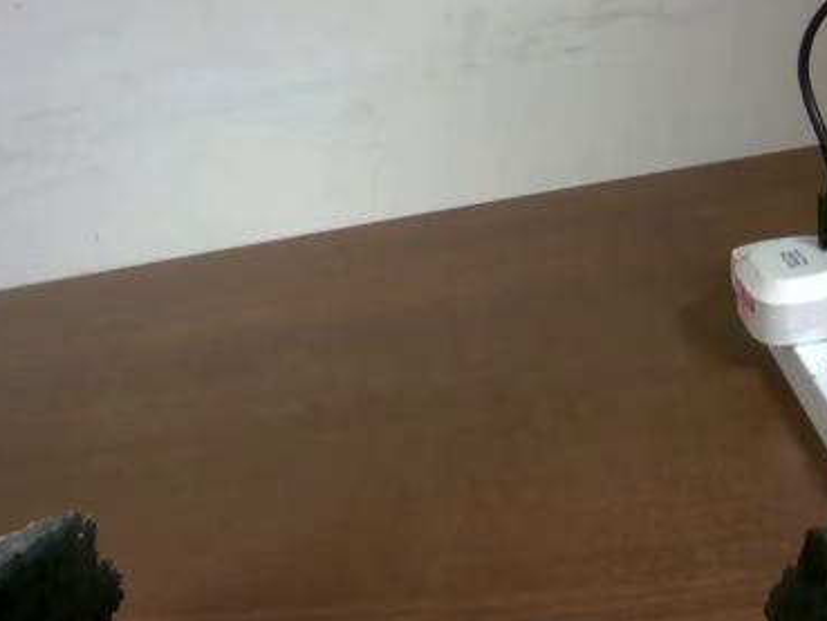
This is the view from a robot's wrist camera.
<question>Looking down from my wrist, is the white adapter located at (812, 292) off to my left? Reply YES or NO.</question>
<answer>NO</answer>
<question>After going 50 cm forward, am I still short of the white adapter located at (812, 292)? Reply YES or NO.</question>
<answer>NO</answer>
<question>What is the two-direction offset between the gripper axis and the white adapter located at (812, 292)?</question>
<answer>16.4 cm to the right, 6.8 cm down</answer>
